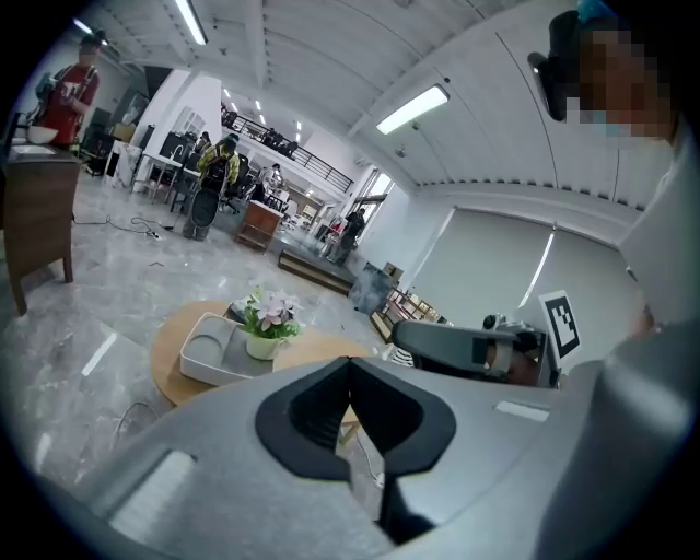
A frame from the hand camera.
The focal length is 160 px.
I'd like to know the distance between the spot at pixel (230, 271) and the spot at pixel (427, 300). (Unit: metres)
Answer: 2.91 m
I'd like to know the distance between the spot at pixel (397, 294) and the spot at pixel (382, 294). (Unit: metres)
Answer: 0.31 m
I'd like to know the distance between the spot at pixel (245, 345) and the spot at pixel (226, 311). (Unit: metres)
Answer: 0.23 m
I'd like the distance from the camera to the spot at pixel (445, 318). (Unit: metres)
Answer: 2.23 m
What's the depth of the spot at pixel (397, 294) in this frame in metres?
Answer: 2.92 m
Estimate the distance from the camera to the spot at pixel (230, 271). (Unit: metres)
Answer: 1.71 m
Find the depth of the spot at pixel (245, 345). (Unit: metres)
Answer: 0.45 m
